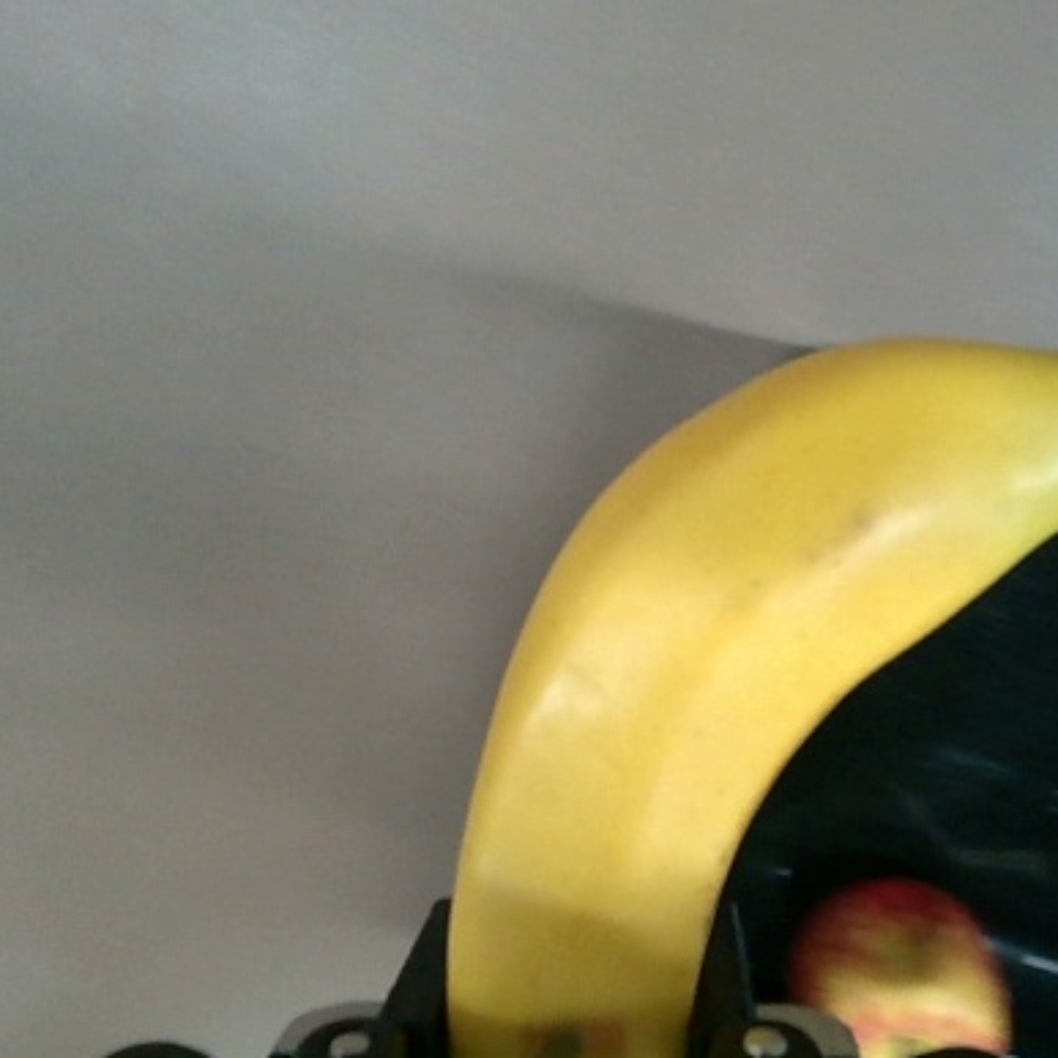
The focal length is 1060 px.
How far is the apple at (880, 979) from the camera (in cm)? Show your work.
Actual size ≈ 6.5 cm
Opposite edges: (794, 1000), (991, 953)
Size in the image = √((991 − 794)² + (1000 − 953)²) = 203 px
Depth = focal length × actual size ÷ size in the image = 1060 × 6.5 ÷ 203 = 33.9 cm
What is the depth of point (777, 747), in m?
0.122
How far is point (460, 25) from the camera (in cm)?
30.5
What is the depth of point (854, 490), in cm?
11.4
